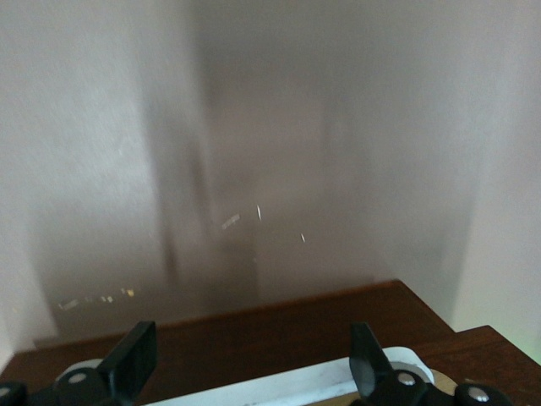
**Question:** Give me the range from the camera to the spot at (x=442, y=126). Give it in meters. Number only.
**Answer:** 0.283

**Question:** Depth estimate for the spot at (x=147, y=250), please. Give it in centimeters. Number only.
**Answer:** 25.9

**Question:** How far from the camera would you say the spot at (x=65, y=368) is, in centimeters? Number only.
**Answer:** 23.8

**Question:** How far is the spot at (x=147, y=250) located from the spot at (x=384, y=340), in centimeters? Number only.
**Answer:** 19.7

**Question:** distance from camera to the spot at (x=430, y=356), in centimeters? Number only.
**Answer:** 23.4

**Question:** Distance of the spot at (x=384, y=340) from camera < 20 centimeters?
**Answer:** No

